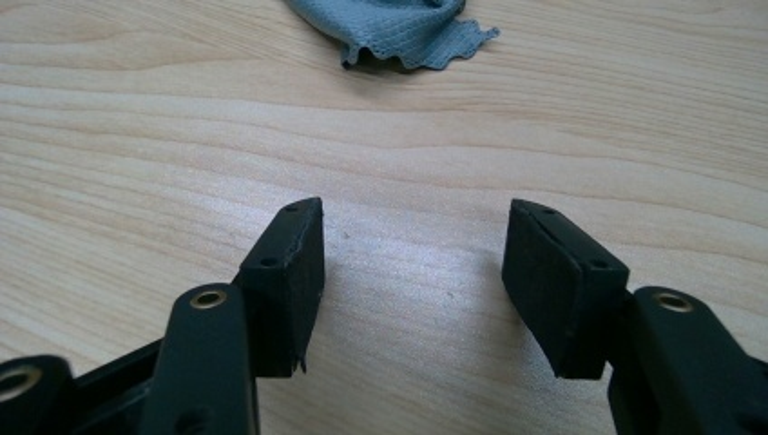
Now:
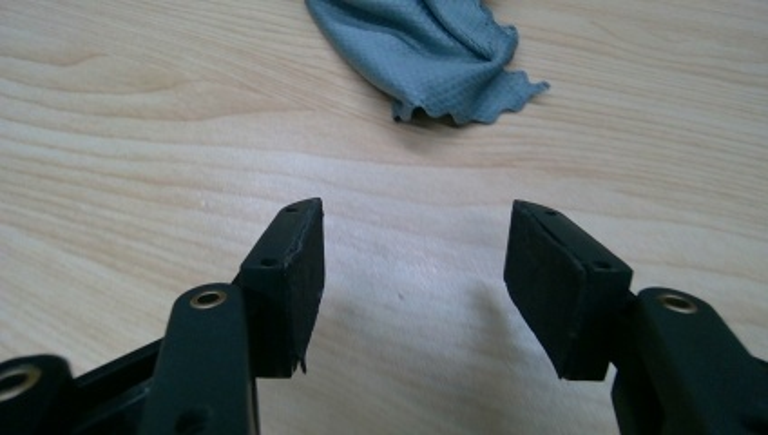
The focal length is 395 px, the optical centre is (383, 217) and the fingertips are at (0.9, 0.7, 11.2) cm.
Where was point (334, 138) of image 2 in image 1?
[281, 86]
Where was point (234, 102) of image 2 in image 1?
[176, 52]
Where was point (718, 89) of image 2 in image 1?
[662, 38]
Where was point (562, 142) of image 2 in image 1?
[511, 86]
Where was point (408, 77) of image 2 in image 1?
[354, 18]
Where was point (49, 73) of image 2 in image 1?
out of view
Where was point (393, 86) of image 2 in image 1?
[339, 28]
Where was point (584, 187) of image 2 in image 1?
[532, 128]
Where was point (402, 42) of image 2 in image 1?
out of view
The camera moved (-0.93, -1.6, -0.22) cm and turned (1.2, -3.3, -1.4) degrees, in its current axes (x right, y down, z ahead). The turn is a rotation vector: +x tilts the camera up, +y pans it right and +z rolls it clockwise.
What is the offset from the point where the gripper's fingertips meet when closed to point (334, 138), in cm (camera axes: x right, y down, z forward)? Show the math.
In image 1: (281, 86)
Lens distortion: small
Corrected for the turn = (281, 86) rotated by (-1.2, 3.3, 1.4) degrees = (309, 95)
Shift in y = 95 - 138 = -43 px
Pixels from centre = 95 - 217 = -122 px
Depth = (focal length · move down - pixels from centre · move ahead) / shift = (395 · (-1.6) - (-122) · (-0.22)) / (-43) = (-632 - 26.84) / (-43) = -658.84 / (-43) = 15.3 cm
Right of the camera = (x - centre x) · depth / focal length = (334 - 383) · 15.3 / 395 = -1.9 cm
Down from the camera = (y - centre y) · depth / focal length = (138 - 217) · 15.3 / 395 = -3.1 cm
From the fingertips = (right, down, depth) - fingertips = (-1.9, -3.1, 15.3) - (0.9, 0.7, 11.2) = (-2.8, -3.8, 4.1) cm
Between the fingers? no
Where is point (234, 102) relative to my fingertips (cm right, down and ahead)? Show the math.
In image 1: (176, 52)
Lens distortion: small
Corrected for the turn = (176, 52) rotated by (-1.2, 3.3, 1.4) degrees = (210, 61)
Shift in y = 61 - 102 = -41 px
Pixels from centre = 61 - 217 = -156 px
Depth = (focal length · move down - pixels from centre · move ahead) / shift = (395 · (-1.6) - (-156) · (-0.22)) / (-41) = (-632 - 34.32) / (-41) = -666.32 / (-41) = 16.3 cm
Right of the camera = (x - centre x) · depth / focal length = (234 - 383) · 16.3 / 395 = -6.1 cm
Down from the camera = (y - centre y) · depth / focal length = (102 - 217) · 16.3 / 395 = -4.7 cm
From the fingertips = (right, down, depth) - fingertips = (-6.1, -4.7, 16.3) - (0.9, 0.7, 11.2) = (-7.0, -5.4, 5.1) cm
Between the fingers? no
